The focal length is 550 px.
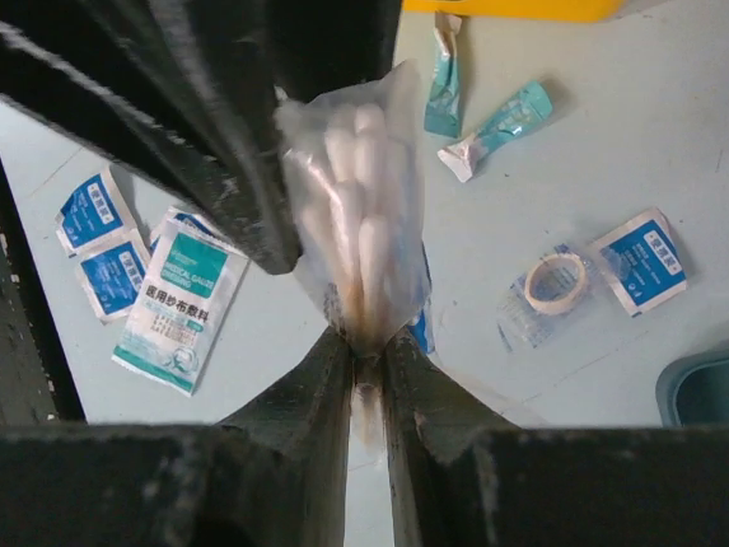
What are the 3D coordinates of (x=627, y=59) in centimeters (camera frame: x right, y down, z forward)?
(15.5, -12.6, 31.7)

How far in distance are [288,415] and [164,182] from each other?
6.3cm

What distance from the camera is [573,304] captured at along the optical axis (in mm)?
321

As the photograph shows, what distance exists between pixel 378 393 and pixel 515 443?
0.10 m

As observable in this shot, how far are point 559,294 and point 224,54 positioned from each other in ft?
0.92

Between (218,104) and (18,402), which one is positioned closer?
(218,104)

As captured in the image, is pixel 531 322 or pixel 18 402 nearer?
pixel 531 322

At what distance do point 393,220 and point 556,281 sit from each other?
23.7cm

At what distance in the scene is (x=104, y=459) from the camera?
0.110ft

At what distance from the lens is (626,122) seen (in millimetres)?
318

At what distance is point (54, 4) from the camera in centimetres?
9.0

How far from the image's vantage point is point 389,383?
10.4 centimetres

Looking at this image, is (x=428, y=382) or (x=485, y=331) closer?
(x=428, y=382)

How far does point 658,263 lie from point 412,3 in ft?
0.68

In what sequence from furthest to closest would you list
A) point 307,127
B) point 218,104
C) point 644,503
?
point 307,127, point 218,104, point 644,503

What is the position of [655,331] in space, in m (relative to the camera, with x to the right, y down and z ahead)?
(0.170, 0.034, 0.316)

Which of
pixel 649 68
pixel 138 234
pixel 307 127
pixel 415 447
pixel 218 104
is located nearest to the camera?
pixel 415 447

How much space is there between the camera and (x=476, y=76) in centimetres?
32.9

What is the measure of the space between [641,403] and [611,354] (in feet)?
0.11

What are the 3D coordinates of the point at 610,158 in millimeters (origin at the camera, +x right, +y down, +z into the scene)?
(144, -68, 319)

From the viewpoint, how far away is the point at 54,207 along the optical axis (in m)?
0.36

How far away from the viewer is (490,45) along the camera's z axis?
0.33 meters

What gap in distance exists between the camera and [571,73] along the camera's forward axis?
321mm
